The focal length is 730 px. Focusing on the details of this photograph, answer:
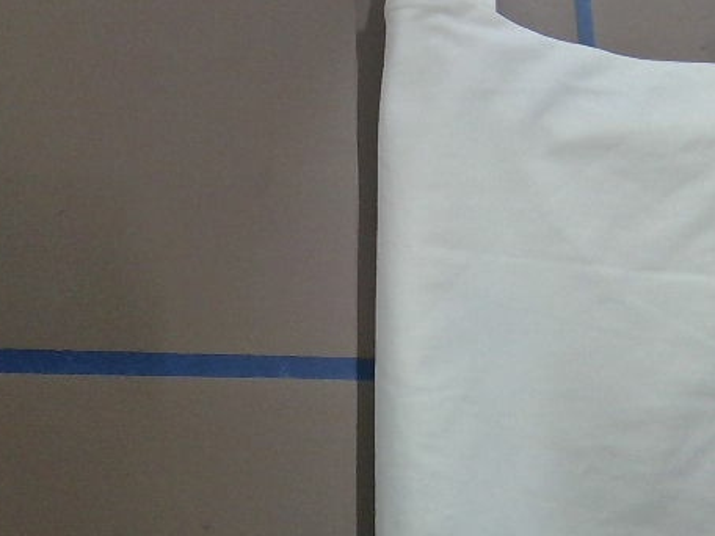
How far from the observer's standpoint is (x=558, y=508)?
0.331 metres

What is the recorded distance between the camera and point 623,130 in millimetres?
393

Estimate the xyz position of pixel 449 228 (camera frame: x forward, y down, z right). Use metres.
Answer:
(0.352, -0.019, 0.044)

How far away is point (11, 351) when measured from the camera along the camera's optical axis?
0.291 meters

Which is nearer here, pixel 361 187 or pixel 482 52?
pixel 361 187

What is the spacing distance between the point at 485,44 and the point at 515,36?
0.060 feet

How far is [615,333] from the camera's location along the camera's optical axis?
0.359m

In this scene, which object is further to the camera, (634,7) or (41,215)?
(634,7)

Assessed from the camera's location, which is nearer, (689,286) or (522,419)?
(522,419)

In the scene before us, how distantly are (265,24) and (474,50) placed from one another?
0.107m

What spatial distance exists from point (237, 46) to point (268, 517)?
0.218 meters

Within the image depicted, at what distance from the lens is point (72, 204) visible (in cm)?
31.2

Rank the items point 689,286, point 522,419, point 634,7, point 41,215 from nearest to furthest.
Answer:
point 41,215 → point 522,419 → point 689,286 → point 634,7

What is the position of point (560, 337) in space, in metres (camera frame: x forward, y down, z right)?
(0.351, 0.033, 0.097)

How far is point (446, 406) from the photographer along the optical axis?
327 mm

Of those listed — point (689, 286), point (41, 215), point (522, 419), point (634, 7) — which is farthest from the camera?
point (634, 7)

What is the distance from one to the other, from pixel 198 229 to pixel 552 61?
0.684ft

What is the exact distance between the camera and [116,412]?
296 millimetres

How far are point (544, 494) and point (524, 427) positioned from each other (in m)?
0.031

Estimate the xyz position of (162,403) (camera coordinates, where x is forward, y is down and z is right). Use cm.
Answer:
(30.1, 5.7, -8.2)

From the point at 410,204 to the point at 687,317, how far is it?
15.2 centimetres

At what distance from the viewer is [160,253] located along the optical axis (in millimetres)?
317

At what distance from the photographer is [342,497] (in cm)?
31.1
